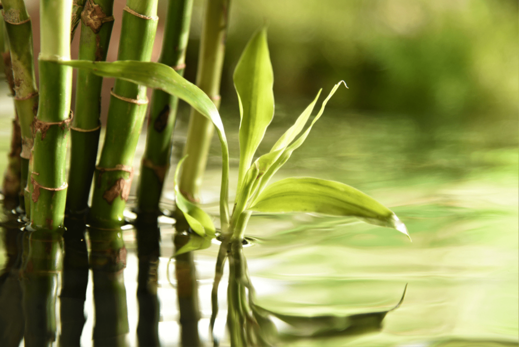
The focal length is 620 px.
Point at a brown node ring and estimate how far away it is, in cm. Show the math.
Location: (48, 124)
Opposite edges: (32, 129), (71, 120)
Span in pixels = √((71 - 32)² + (129 - 120)²) = 40 px
True span ≈ 1.5 cm
Distance from the camera = focal length · true span / span in pixels = 620 · 1.5 / 40 = 23.2 cm
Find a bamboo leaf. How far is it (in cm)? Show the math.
Location: (173, 88)
Opposite edges: (70, 60), (228, 160)
Span in pixels = √((228 - 70)² + (160 - 60)²) = 187 px
True span ≈ 6.8 cm
Distance from the camera = focal length · true span / span in pixels = 620 · 6.8 / 187 = 22.5 cm
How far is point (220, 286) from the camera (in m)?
0.237
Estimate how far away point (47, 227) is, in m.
0.261
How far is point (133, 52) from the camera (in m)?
0.248
